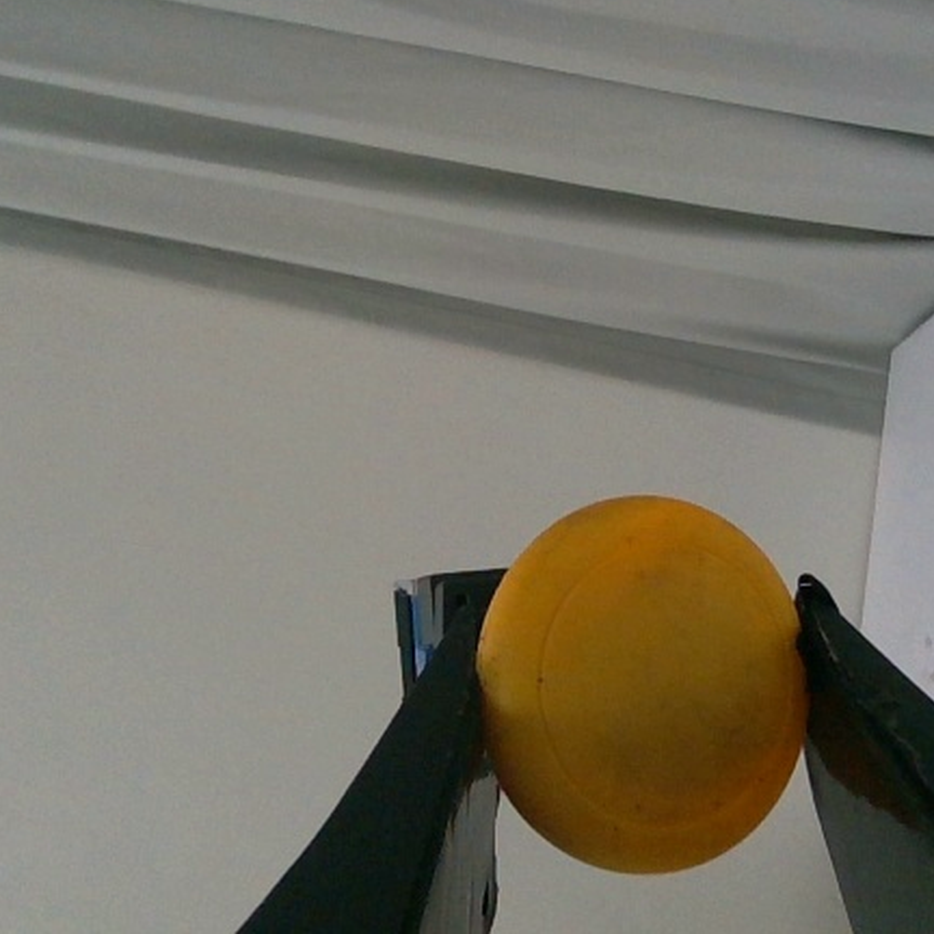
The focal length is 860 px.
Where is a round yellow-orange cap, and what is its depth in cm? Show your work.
Pixel: (638, 662)
Opposite edges: (625, 497), (659, 870)
Size in pixels = sqrt((659 - 625)**2 + (870 - 497)**2) = 375 px
Physical size ~ 3.7 cm
Distance from the camera = focal length * physical size / size in pixels = 860 * 3.7 / 375 = 8.5 cm
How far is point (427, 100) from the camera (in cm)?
57.1
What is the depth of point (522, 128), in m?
0.583
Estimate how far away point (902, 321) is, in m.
0.779
